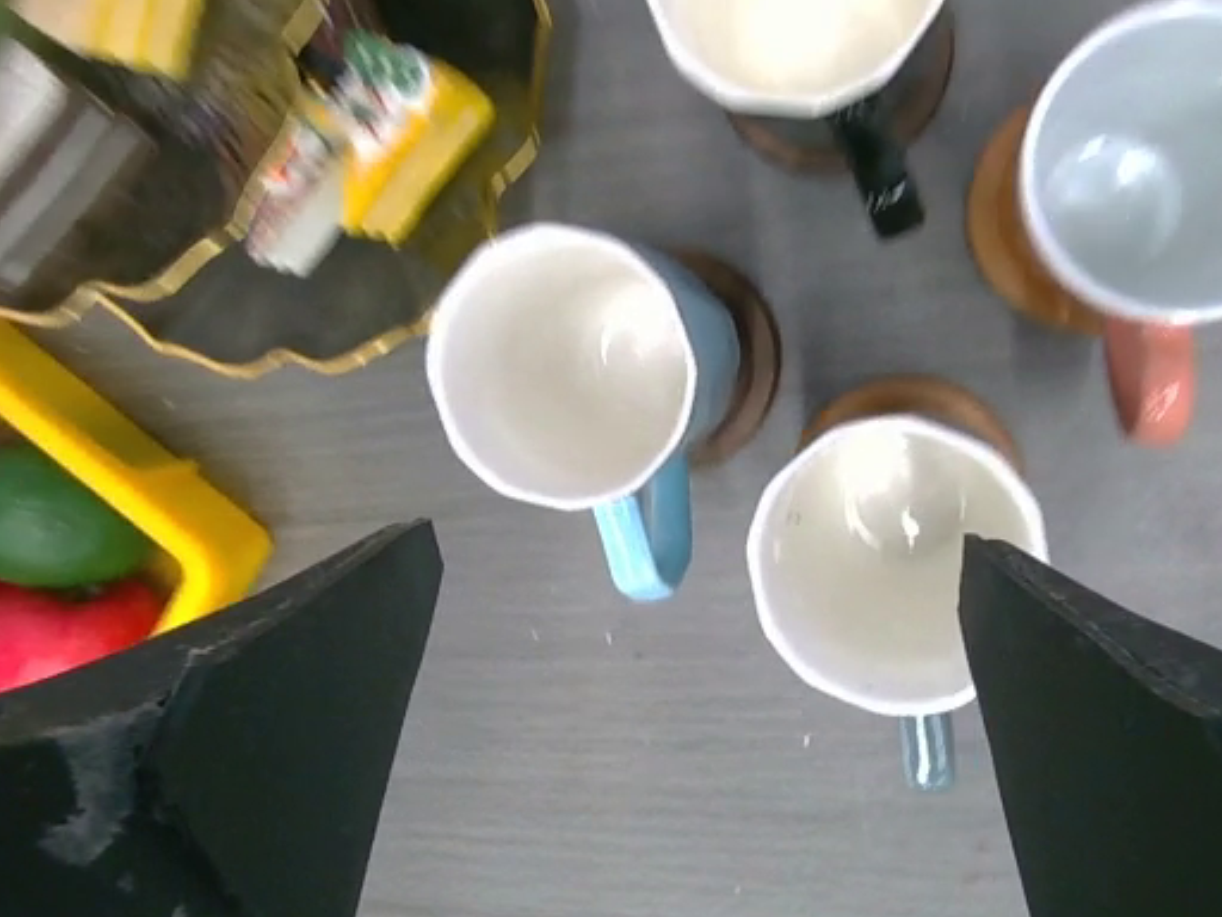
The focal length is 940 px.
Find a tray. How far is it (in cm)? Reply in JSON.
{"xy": [242, 318], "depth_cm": 39.6}
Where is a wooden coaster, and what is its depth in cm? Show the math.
Pixel: (1010, 268)
Endpoints: (986, 143), (1050, 325)
Size in pixels = √((1050 - 986)² + (325 - 143)²) = 193 px
True size ≈ 7.1 cm
Depth = focal length · true size / size in pixels = 940 · 7.1 / 193 = 34.6 cm
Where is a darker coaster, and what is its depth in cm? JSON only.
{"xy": [757, 383], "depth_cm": 37.1}
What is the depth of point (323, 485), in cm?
42.7
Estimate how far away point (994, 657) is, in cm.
13.4
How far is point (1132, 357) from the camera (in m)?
0.273
